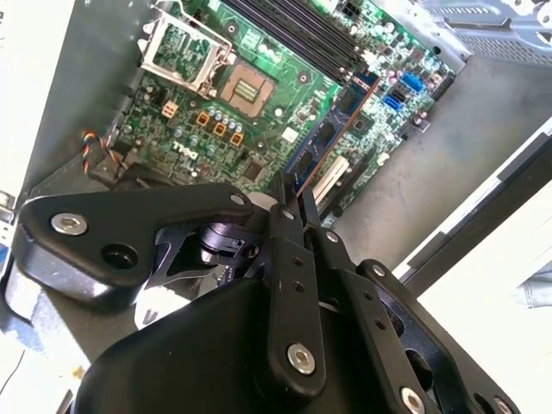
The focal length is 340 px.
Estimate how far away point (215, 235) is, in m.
0.109
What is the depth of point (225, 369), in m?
0.062
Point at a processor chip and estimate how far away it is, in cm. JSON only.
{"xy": [247, 90], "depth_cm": 31.6}
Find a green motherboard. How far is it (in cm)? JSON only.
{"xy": [233, 129], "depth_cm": 33.5}
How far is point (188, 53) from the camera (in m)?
0.300
